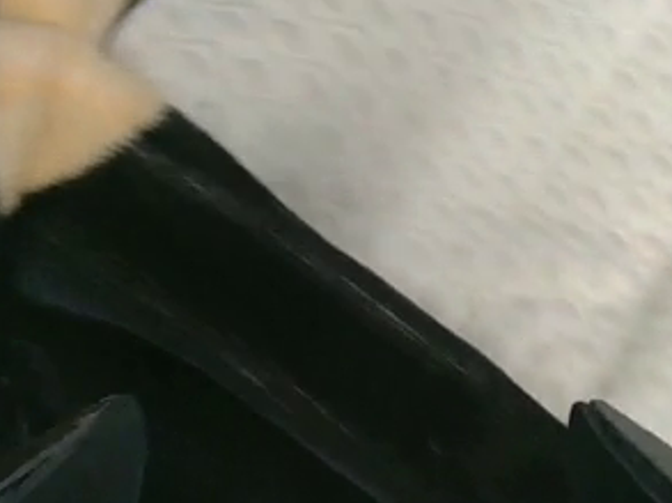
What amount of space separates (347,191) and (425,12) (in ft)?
0.20

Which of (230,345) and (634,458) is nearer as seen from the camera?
(634,458)

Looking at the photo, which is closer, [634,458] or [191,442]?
[634,458]

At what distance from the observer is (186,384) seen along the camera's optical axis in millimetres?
234

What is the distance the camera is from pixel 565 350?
0.909 feet

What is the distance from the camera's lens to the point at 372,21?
264 millimetres

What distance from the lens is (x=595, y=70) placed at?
0.29m

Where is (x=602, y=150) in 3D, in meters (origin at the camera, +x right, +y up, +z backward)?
(0.086, 0.032, -0.290)

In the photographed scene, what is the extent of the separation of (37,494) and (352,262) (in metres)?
0.13

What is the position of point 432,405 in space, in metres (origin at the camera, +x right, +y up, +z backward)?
(0.025, -0.039, -0.228)

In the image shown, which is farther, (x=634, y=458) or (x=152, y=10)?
(x=152, y=10)

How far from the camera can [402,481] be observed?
8.93 inches

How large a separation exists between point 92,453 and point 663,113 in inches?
9.34

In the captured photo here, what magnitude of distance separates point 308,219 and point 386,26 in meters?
0.06

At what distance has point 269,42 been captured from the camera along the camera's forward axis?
252mm

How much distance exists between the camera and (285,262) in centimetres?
22.5

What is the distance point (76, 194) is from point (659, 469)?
0.16 m

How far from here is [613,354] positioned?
28.1 cm

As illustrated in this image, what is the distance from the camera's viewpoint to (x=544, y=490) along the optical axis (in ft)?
0.76

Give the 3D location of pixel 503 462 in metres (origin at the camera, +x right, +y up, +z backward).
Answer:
(0.044, -0.055, -0.230)

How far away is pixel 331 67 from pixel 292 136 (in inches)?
0.95
